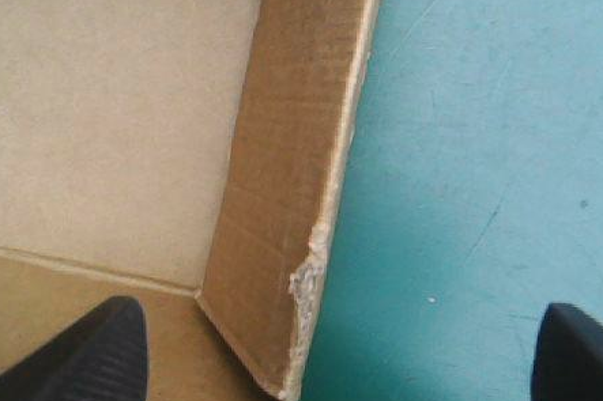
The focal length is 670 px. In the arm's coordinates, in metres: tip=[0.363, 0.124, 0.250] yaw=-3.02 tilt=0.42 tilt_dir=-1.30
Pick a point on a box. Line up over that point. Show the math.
Box: pixel (134, 53)
Going straight down, the gripper lands at: (359, 266)
Offset right in the picture ≈ -0.099 m
Offset up in the picture ≈ 0.090 m
Picture right, in the arm's axes = (cos(yaw), sin(yaw)) = (cos(-3.02), sin(-3.02)) = (-0.993, -0.121)
Picture up, in the arm's axes = (-sin(yaw), cos(yaw)) = (0.121, -0.993)
Move = offset right × picture right + offset up × picture up = -0.099 × (-0.993, -0.121) + 0.090 × (0.121, -0.993) = (0.109, -0.077) m
Target = tip + move = (0.363, 0.124) + (0.109, -0.077) = (0.472, 0.047) m
Length of the move = √(0.109² + (-0.077)²) = 0.133 m
Lined up to begin with (within 0.02 m)? 0.133 ≥ 0.02, so no
